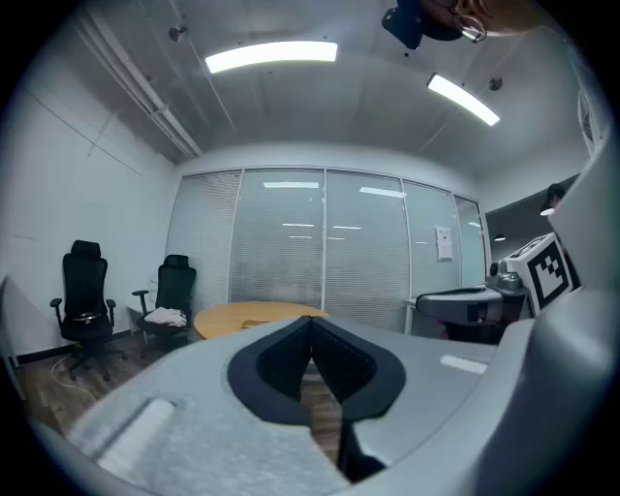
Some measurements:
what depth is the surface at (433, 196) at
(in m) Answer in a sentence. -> It's 1.84m away.
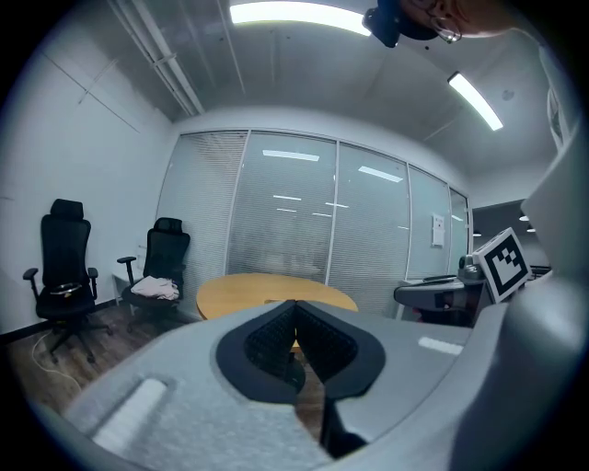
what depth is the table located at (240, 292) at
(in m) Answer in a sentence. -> It's 0.77m away.
